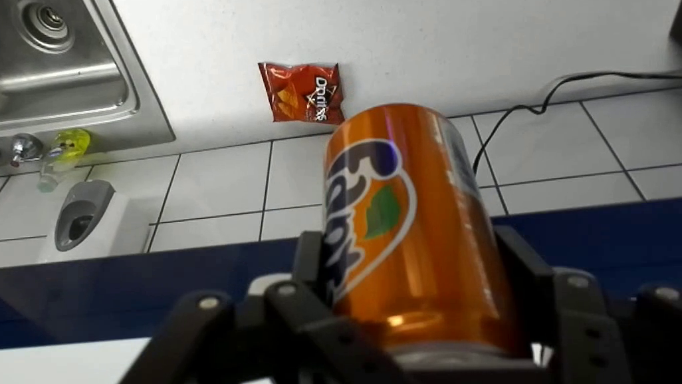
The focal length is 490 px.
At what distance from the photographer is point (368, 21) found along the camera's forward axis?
2.702 ft

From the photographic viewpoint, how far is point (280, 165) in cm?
94.0

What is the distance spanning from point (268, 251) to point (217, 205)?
22.66 inches

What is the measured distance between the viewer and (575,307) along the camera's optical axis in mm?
117

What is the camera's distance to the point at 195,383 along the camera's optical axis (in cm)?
9.3

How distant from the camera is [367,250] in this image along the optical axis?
5.34 inches

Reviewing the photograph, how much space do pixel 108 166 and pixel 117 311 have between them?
2.583ft

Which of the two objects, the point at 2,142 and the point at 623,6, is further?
the point at 2,142

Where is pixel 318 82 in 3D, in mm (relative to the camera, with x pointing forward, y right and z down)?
(880, -42, -195)

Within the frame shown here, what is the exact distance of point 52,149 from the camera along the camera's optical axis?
983mm

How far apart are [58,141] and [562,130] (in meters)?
0.981

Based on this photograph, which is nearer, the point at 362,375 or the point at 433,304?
the point at 362,375

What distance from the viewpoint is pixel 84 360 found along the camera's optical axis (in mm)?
318

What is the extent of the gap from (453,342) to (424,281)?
0.017 m

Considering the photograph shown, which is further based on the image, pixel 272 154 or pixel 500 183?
pixel 272 154

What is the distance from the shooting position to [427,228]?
136 millimetres

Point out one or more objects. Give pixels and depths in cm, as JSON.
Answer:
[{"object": "orange Fanta can", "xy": [411, 235], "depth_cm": 13.5}]

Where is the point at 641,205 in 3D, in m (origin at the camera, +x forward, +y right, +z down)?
(0.336, 0.199, 0.009)
